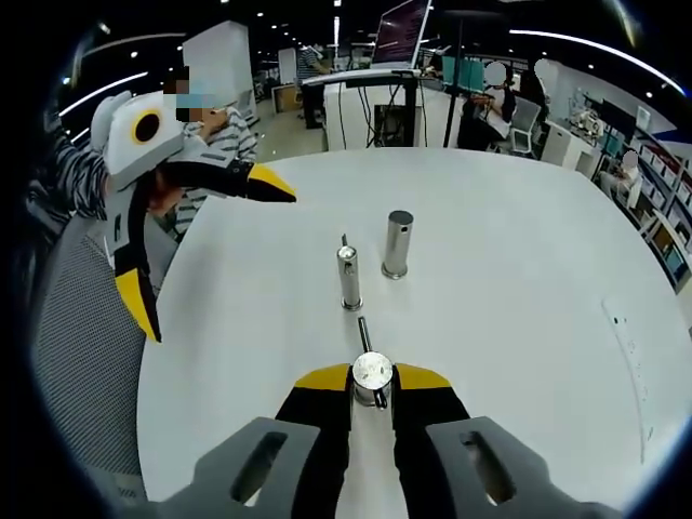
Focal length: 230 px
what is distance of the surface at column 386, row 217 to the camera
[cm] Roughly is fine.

28 cm

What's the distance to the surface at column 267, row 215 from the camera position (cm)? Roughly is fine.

29 cm

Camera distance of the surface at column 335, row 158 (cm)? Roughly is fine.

41 cm

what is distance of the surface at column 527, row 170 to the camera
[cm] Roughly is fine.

43 cm

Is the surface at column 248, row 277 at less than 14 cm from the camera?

no

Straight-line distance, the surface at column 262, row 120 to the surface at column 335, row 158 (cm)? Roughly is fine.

492 cm

